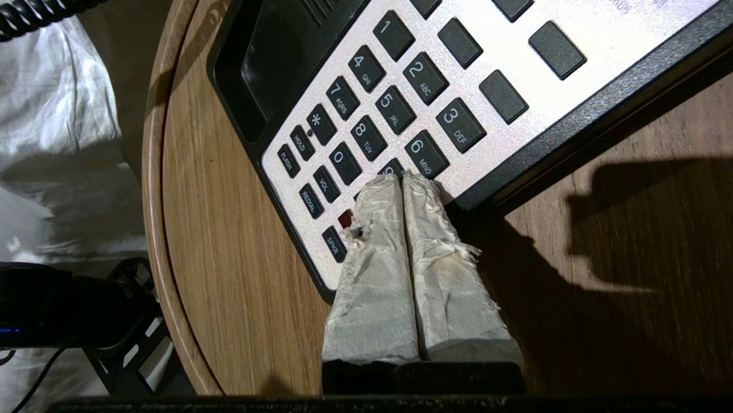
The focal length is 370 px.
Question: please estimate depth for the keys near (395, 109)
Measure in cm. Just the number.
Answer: 14

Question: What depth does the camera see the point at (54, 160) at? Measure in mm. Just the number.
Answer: 424

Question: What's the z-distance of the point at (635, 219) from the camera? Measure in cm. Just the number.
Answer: 13

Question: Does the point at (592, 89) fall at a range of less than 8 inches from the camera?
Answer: Yes

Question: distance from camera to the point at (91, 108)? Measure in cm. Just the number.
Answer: 41

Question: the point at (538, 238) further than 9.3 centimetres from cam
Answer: Yes

